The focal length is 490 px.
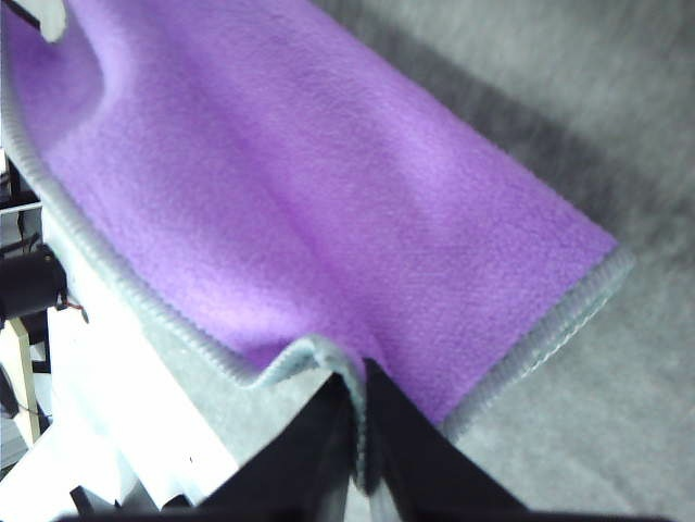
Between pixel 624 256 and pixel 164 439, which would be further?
pixel 164 439

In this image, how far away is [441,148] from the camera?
14.4cm

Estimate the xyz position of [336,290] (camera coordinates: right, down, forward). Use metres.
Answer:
(-0.006, 0.009, 0.139)

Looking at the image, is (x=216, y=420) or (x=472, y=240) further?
(x=216, y=420)

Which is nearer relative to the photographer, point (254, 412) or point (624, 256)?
point (624, 256)

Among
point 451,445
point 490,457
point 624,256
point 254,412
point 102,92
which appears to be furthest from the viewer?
point 254,412

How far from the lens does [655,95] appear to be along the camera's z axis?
0.123m

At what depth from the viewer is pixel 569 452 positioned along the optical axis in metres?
0.168

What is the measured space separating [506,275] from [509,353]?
0.067 ft

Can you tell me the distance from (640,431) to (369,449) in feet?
0.325

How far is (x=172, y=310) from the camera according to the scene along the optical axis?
13.9 cm

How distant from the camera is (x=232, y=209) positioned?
0.474ft

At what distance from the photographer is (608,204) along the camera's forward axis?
0.452 feet

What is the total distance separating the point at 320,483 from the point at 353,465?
0.122 ft

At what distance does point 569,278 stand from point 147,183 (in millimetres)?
120

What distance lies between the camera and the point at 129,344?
0.442m

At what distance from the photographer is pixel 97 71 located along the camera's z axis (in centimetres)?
15.8

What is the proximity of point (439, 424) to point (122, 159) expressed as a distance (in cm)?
11.7

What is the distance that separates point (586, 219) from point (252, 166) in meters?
0.098

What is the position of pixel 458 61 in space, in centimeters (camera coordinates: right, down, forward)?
(3.2, -6.2, 15.6)

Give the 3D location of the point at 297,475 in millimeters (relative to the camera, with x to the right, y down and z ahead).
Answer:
(-9, 32, 74)

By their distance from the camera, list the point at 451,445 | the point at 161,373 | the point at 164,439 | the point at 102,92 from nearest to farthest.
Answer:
the point at 451,445 → the point at 102,92 → the point at 161,373 → the point at 164,439

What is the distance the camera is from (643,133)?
0.418 ft
